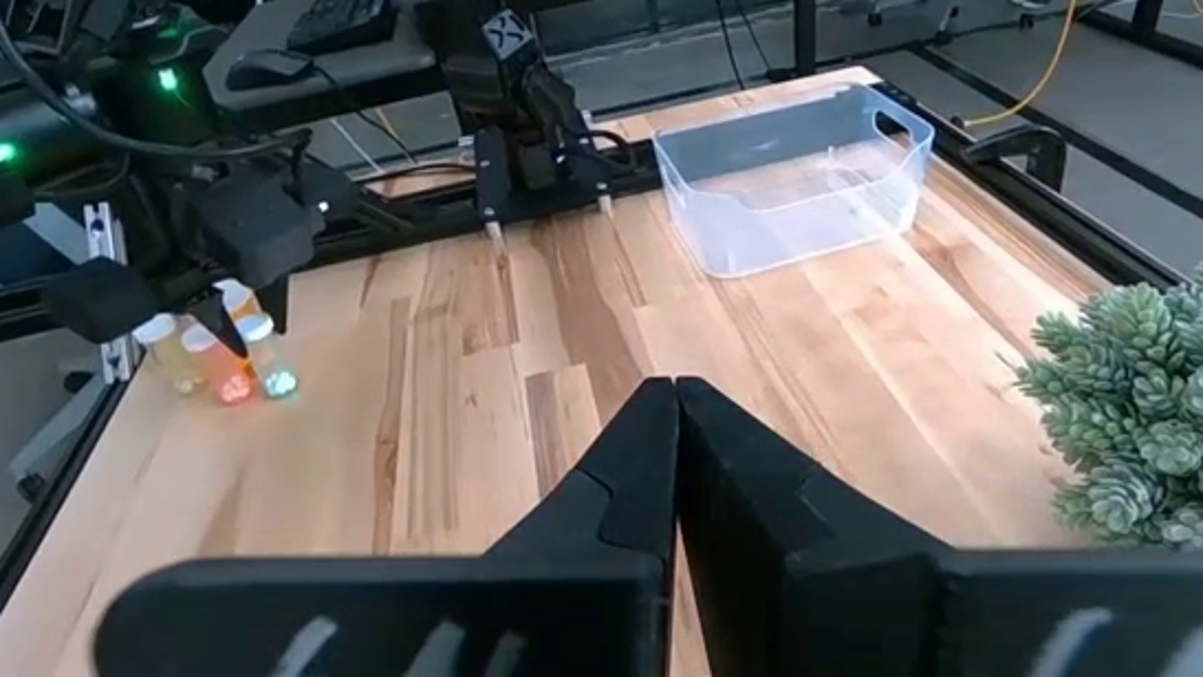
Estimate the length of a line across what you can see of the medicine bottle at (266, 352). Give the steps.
Real size: about 6.6 cm
Endpoints: (249, 315), (286, 396)
Size in the image = sqrt((286 - 249)^2 + (396 - 315)^2) = 89 px
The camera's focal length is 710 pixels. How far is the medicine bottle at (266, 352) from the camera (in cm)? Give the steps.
Distance from the camera = focal length * real size / size in the image = 710 * 6.6 / 89 = 52.7 cm
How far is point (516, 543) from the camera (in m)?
0.06
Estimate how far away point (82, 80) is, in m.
0.34
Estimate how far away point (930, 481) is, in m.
0.38
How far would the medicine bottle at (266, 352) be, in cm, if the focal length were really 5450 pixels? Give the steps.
Distance from the camera = focal length * real size / size in the image = 5450 * 6.6 / 89 = 404.2 cm
